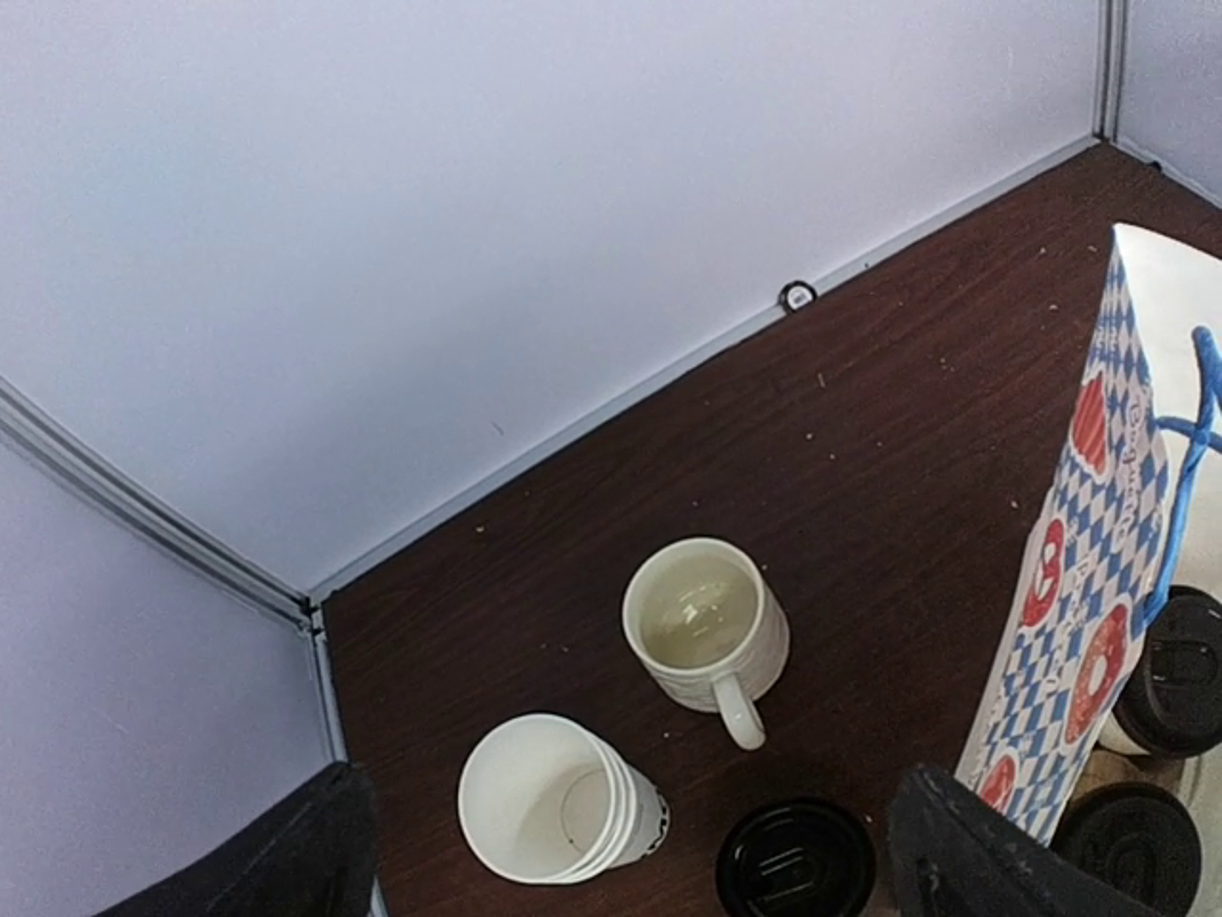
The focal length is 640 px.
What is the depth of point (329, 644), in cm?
58.2
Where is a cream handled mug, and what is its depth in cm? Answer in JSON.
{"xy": [707, 629], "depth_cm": 45.6}
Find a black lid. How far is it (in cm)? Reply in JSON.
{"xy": [795, 858], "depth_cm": 31.7}
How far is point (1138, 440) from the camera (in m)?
0.167
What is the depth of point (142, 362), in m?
0.406
